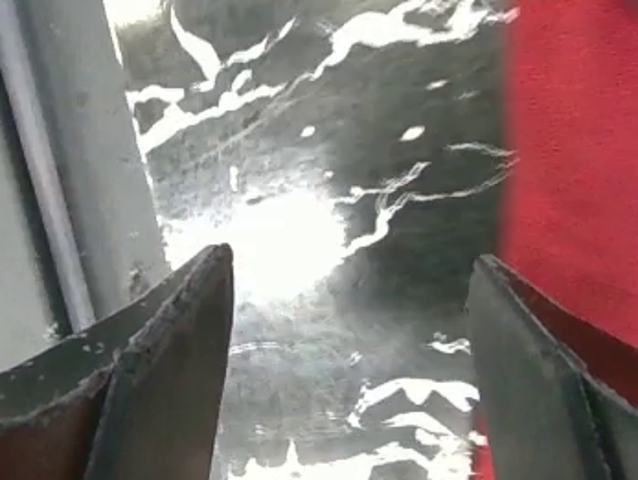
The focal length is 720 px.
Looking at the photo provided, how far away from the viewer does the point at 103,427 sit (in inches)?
3.14

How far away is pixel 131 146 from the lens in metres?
0.220

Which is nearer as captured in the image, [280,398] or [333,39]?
[333,39]

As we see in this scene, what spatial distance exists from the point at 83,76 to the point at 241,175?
0.058 m

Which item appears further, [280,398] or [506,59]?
[280,398]

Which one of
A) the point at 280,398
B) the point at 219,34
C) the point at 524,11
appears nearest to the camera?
the point at 524,11

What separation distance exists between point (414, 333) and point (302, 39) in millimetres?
91

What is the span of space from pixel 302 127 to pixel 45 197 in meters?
0.088

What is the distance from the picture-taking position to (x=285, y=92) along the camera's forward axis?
206 mm

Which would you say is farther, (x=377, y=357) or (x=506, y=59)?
(x=377, y=357)

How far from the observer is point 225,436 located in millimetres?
233

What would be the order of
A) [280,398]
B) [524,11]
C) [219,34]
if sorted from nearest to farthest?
[524,11]
[219,34]
[280,398]

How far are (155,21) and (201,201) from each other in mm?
55

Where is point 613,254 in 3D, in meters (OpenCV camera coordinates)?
(0.078, 0.004, 0.188)

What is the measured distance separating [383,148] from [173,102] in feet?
0.210

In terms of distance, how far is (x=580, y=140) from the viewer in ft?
0.609

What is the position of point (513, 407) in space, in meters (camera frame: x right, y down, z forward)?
(0.029, 0.025, 0.109)

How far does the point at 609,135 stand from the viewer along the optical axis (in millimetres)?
183

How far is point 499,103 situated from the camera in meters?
0.194

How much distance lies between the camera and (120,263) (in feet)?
0.758

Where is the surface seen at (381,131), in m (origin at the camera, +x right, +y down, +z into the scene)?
(0.018, -0.031, 0.203)

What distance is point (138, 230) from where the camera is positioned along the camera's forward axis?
22.6 centimetres
